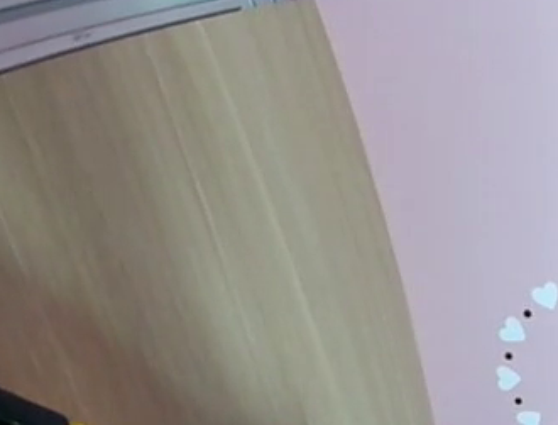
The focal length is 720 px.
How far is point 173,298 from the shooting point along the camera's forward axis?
1.247 ft

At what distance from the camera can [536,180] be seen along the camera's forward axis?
0.52m

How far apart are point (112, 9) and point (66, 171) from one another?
15.3 cm

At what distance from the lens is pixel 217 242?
1.361 feet

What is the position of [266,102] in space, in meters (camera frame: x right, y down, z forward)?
(-0.007, -0.074, 0.478)

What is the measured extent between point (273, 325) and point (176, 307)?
87mm

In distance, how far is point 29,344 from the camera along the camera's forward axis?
301 mm

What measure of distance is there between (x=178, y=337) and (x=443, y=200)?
0.894 feet

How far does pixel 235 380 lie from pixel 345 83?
0.27m

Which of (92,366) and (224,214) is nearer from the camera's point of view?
(92,366)

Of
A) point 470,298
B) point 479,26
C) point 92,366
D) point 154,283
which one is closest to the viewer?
point 92,366

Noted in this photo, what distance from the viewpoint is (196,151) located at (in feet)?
1.36

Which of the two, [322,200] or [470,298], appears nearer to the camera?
[322,200]

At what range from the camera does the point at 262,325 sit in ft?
1.44

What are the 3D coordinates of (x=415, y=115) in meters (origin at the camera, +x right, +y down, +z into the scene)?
(0.108, -0.077, 0.550)

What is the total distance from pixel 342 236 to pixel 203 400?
19.0 centimetres

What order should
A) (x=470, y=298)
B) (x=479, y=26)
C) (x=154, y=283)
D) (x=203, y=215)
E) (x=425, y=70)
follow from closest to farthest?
(x=154, y=283) → (x=203, y=215) → (x=479, y=26) → (x=425, y=70) → (x=470, y=298)

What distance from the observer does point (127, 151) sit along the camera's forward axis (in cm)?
36.9

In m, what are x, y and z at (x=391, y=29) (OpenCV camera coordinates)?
(0.090, -0.142, 0.534)

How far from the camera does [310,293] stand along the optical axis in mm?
488

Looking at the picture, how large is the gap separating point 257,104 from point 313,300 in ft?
0.45

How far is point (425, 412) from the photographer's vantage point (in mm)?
618

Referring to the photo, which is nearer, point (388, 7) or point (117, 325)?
point (117, 325)
